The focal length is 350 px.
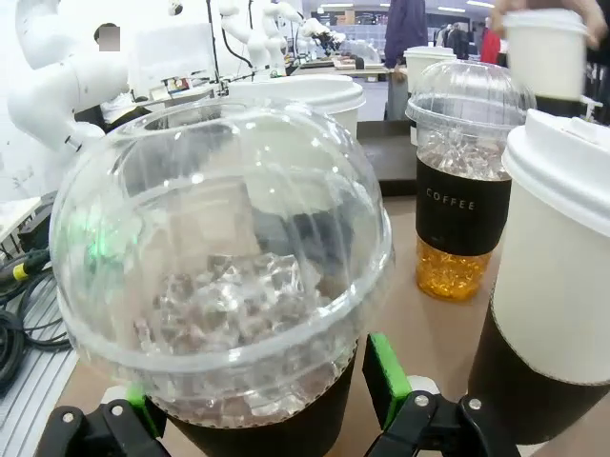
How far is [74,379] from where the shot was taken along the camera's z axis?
0.211m

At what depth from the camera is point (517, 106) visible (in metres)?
0.164

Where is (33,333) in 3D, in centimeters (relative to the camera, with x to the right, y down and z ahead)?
(-45.8, 16.1, 43.9)

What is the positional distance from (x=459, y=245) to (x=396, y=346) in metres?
0.082

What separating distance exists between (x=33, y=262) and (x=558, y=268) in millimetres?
698

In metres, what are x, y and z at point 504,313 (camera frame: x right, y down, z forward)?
(0.075, 0.028, 0.113)

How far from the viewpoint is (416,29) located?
2.077m

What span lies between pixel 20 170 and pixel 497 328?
3.160 metres

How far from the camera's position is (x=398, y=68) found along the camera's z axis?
216.3cm

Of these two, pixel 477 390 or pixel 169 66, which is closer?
pixel 477 390

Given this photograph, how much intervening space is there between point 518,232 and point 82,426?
0.144m

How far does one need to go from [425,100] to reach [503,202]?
8.2 cm

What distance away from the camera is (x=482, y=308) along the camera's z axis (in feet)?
0.803

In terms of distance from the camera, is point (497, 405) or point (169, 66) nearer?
point (497, 405)

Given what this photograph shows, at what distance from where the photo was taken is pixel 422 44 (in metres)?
2.141

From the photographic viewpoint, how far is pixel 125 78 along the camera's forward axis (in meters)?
0.554

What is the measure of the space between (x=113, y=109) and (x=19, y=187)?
104.4 centimetres

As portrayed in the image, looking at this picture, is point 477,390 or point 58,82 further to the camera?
point 58,82

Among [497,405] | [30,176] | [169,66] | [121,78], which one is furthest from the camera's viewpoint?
[30,176]

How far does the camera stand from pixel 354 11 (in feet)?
16.902

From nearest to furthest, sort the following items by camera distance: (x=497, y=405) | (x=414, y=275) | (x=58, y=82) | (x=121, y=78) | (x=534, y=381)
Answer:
(x=534, y=381) → (x=497, y=405) → (x=414, y=275) → (x=58, y=82) → (x=121, y=78)

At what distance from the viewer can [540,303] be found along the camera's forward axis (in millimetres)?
90

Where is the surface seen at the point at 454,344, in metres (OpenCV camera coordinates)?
(0.105, 0.074, 0.221)
